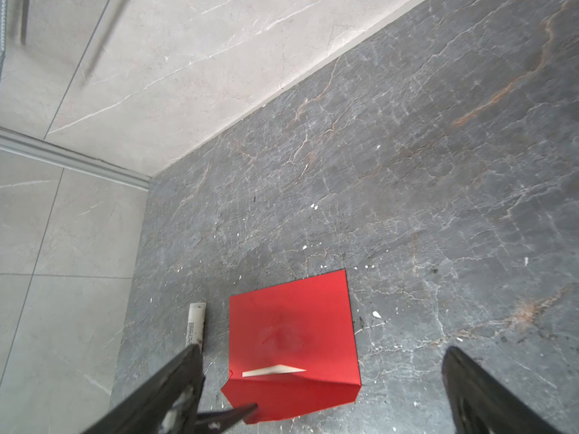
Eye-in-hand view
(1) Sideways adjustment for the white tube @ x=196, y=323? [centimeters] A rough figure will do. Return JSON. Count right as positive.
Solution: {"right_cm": -21}
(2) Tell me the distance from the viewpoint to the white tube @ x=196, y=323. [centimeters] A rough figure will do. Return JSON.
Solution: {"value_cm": 41}
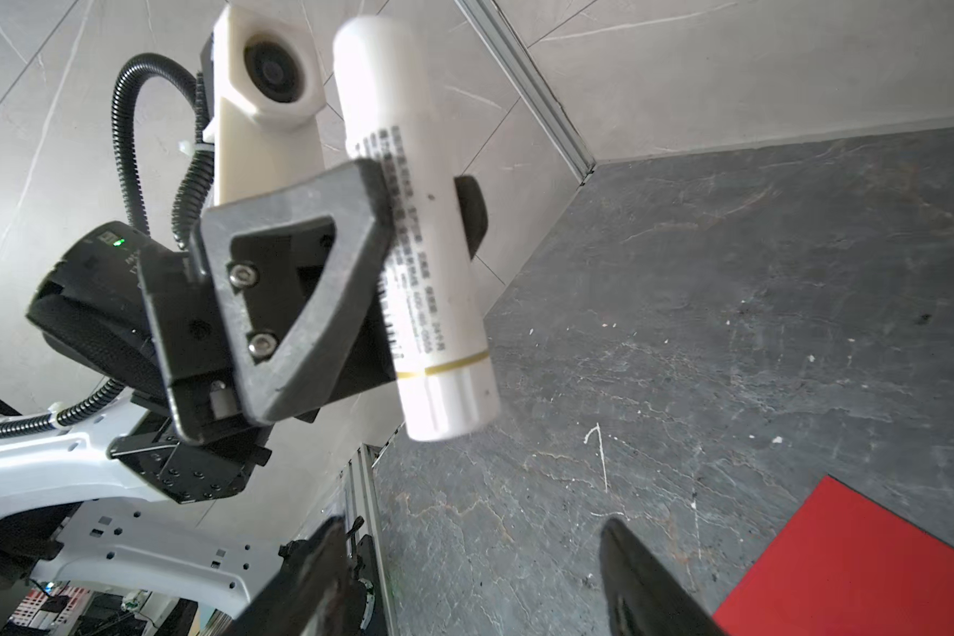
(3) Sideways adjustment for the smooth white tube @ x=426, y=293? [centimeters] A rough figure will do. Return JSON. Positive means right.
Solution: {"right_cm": -1}
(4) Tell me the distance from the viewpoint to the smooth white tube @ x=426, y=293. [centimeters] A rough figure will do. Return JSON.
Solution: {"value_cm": 8}
